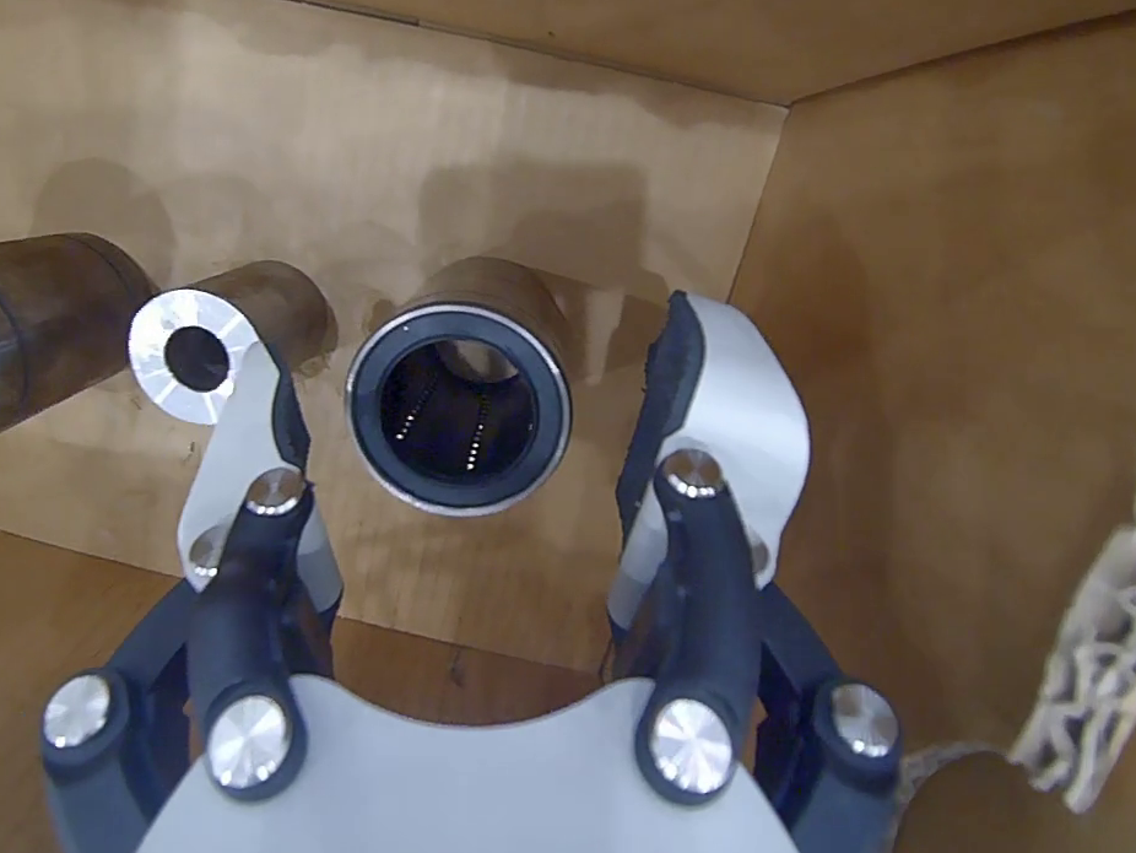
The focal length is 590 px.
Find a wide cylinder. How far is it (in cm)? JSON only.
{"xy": [459, 392], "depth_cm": 17.5}
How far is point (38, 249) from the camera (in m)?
0.17
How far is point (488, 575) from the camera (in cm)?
22.0
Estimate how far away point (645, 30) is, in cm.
12.9
